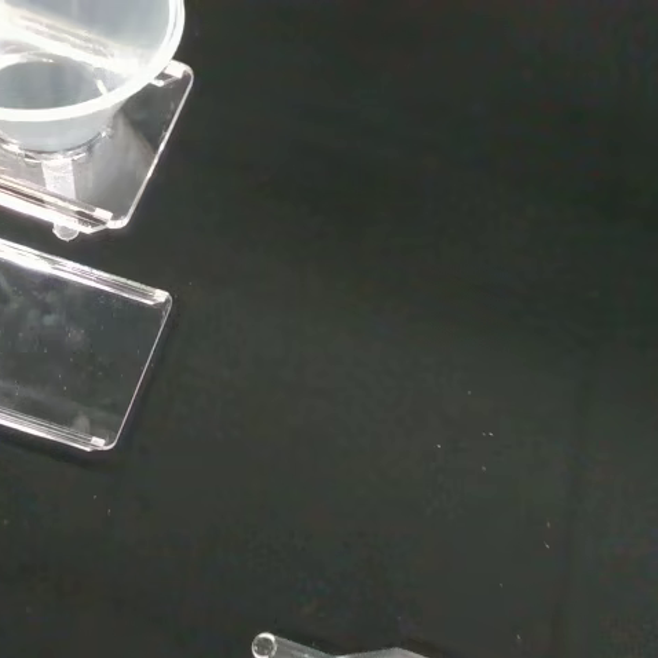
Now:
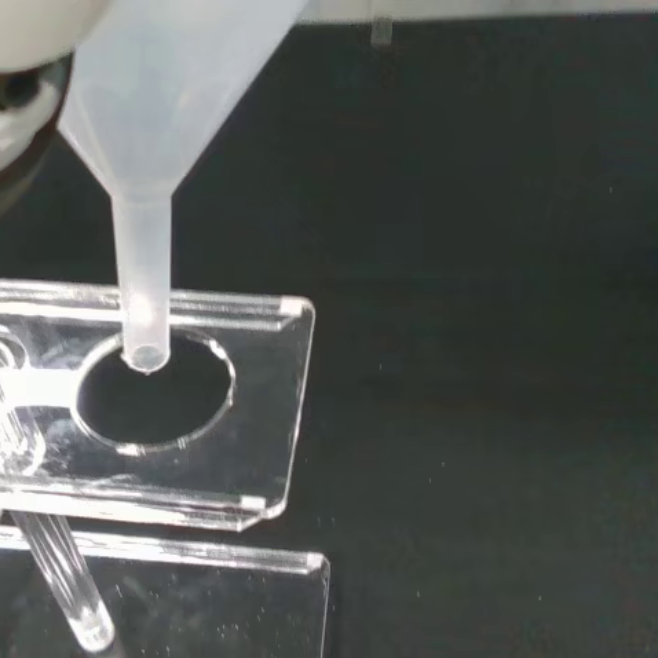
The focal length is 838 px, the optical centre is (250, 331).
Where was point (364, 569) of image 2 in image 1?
[198, 312]
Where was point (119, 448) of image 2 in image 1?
[3, 145]
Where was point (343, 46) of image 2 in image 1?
out of view
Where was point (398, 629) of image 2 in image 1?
[212, 362]
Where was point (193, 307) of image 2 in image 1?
[90, 47]
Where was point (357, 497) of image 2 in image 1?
[210, 256]
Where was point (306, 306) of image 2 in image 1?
[187, 71]
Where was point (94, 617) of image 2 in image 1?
out of view
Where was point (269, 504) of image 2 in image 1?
[114, 218]
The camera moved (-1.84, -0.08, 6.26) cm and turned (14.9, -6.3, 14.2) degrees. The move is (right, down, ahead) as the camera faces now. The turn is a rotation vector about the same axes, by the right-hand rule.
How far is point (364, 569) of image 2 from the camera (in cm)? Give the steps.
Match in image 1: (198, 312)
Lens distortion: small
Without the rotation = (198, 312) rotated by (-14.9, 6.3, -14.2) degrees = (314, 534)
Disparity in x = 314 - 364 = -50 px
Pixels from centre = 314 - 250 = 64 px
Depth = (focal length · move right - pixels from centre · move ahead) / disparity = (838 · (-1.84) - 64 · 6.26) / (-50) = (-1541.92 - 400.64) / (-50) = -1942.56 / (-50) = 38.9 cm
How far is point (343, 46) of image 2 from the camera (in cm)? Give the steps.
Match in image 1: out of view, so can't triangulate
Estimated depth ≈ 76.9 cm
